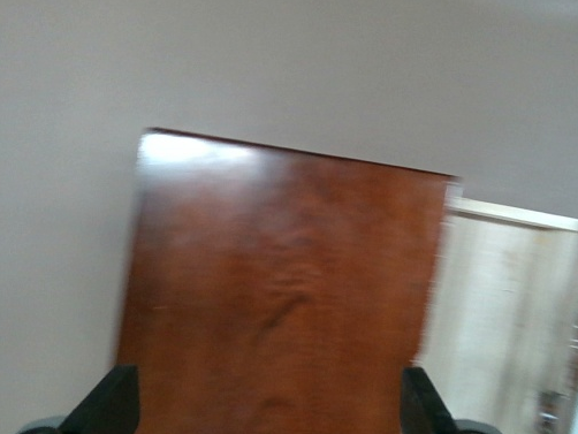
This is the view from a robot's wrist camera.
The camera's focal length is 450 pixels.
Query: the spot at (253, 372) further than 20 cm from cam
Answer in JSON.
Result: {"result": true}
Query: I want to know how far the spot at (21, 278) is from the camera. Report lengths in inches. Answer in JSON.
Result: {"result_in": 25.6}
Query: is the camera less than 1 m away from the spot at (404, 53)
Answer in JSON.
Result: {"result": true}
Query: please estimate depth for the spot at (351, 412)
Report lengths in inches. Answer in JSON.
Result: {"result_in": 13.8}
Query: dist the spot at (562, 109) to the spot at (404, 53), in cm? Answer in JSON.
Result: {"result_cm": 19.5}
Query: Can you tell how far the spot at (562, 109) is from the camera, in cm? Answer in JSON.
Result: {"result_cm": 51.1}
